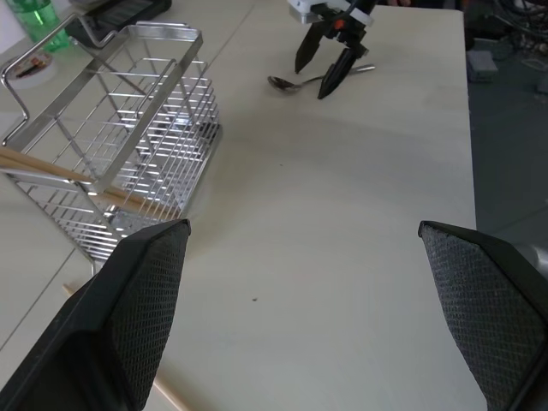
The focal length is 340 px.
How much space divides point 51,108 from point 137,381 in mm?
272

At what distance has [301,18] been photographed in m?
0.387

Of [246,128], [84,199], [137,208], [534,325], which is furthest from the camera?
[246,128]

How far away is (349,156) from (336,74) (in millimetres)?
120

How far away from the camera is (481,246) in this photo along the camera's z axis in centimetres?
7.5

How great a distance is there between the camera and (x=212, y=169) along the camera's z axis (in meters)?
0.394

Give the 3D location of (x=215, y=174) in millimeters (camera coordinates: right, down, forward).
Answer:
(-66, -39, 389)

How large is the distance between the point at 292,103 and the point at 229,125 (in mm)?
91

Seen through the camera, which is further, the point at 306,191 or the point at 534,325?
the point at 306,191

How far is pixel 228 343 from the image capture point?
277 mm

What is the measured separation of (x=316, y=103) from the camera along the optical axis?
454 mm

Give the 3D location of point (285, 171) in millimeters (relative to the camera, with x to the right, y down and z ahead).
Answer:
(15, -42, 385)

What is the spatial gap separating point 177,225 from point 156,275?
0.022 m

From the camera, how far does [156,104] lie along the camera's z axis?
0.886 feet

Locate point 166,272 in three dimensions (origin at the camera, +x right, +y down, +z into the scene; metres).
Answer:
(-0.026, 0.016, 0.083)

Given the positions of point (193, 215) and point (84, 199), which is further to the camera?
point (193, 215)

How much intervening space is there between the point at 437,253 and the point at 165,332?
0.075 meters

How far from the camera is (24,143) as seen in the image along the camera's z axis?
243mm

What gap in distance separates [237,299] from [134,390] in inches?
9.35

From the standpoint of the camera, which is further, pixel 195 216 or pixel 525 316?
pixel 195 216

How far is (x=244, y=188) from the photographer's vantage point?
1.226 feet

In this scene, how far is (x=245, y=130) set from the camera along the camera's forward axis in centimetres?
42.9

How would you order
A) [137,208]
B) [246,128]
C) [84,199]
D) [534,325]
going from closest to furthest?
[534,325] → [84,199] → [137,208] → [246,128]
